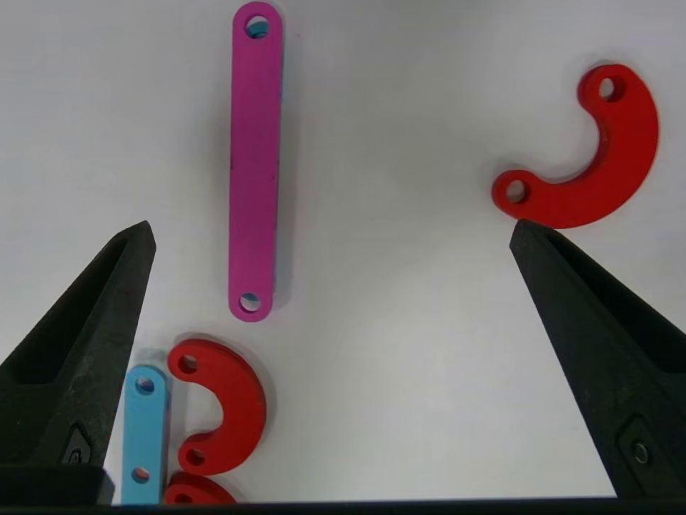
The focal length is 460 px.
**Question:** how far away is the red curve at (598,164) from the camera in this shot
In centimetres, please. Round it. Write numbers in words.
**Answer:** twenty centimetres

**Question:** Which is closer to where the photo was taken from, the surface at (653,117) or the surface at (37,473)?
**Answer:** the surface at (37,473)

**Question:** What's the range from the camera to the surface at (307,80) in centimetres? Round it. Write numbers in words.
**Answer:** nineteen centimetres

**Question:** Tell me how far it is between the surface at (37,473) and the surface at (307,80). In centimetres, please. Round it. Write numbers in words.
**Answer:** seventeen centimetres

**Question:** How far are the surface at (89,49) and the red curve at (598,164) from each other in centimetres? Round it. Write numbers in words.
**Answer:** twenty-two centimetres

